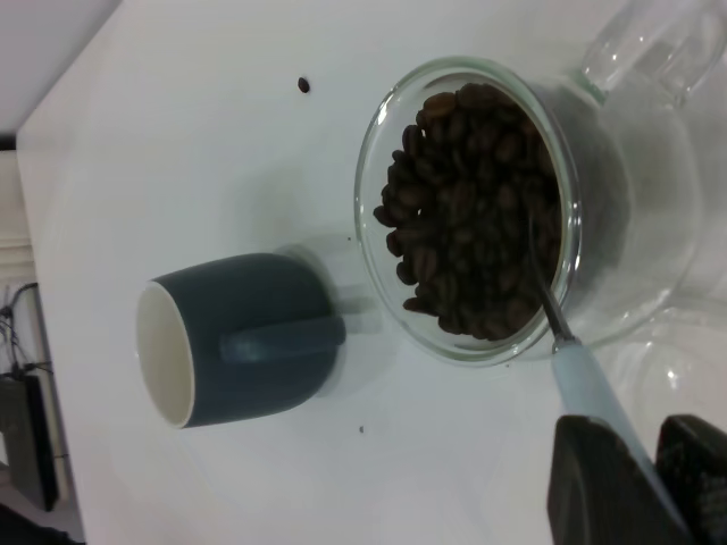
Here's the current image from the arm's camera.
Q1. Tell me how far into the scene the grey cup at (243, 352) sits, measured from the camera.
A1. Depth: 326 mm.

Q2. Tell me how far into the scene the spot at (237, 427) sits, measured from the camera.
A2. Depth: 505 mm.

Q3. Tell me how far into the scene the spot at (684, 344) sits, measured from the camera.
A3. Depth: 230 mm.

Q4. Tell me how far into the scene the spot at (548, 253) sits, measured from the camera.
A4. Depth: 197 mm.

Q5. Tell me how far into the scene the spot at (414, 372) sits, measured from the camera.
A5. Depth: 340 mm.

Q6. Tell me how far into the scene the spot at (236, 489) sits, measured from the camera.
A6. Depth: 522 mm.

